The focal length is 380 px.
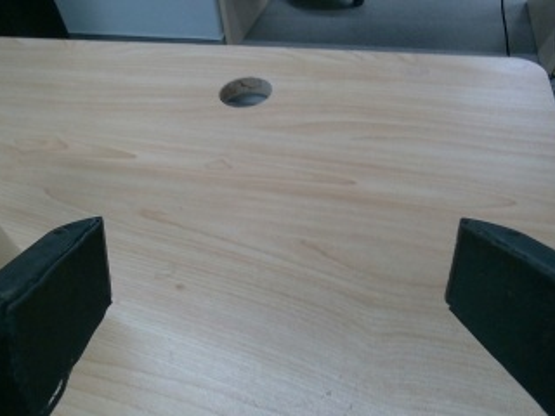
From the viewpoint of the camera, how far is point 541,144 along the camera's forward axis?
284mm

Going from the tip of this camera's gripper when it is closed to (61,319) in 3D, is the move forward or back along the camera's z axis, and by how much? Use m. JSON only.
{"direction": "back", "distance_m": 0.046}

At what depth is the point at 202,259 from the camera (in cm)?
23.7

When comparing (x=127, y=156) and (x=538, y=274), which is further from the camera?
(x=127, y=156)

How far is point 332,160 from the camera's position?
286 millimetres

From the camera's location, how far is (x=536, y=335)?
73 mm

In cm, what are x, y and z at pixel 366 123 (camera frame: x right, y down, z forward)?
(7.1, -6.8, 31.1)

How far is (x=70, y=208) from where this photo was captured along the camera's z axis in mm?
271

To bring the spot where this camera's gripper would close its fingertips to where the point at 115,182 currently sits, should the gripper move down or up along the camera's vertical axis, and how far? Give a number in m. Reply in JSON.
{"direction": "up", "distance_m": 0.026}

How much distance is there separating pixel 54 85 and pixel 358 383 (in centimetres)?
41.1

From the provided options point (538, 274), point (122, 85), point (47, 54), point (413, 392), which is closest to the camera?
point (538, 274)

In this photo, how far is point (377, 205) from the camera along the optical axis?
0.841 feet

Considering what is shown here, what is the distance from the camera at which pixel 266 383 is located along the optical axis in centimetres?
18.8

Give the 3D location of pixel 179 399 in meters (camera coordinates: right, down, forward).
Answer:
(-0.049, 0.096, 0.184)

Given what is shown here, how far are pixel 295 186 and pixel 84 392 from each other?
18.0 cm

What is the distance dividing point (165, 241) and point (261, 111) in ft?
0.488

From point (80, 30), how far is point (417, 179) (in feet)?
6.239

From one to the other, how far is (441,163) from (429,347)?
0.447 ft

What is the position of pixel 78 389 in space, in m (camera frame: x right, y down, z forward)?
(-0.104, 0.095, 0.188)

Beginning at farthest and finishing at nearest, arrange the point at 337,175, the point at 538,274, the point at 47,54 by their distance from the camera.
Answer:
the point at 47,54 → the point at 337,175 → the point at 538,274

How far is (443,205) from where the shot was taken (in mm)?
253

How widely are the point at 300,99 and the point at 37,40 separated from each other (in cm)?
38.1

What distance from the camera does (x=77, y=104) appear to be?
1.185ft

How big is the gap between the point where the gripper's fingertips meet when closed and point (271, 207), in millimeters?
148

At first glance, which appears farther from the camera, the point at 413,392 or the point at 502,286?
the point at 413,392

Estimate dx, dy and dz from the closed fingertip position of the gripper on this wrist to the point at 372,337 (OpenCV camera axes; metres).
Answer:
(0.050, 0.061, 0.088)

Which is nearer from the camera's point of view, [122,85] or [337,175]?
[337,175]
